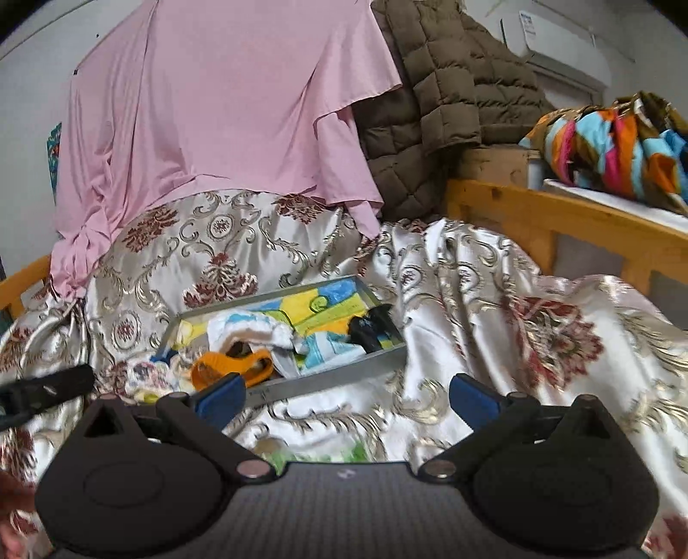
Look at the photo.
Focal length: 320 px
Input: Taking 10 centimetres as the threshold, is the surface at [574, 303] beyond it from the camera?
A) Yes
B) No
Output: A) Yes
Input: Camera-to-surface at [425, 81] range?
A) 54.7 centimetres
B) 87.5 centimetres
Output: A) 54.7 centimetres
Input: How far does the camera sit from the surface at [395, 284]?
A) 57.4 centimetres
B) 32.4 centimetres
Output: A) 57.4 centimetres
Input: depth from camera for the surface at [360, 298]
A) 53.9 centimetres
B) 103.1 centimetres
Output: A) 53.9 centimetres
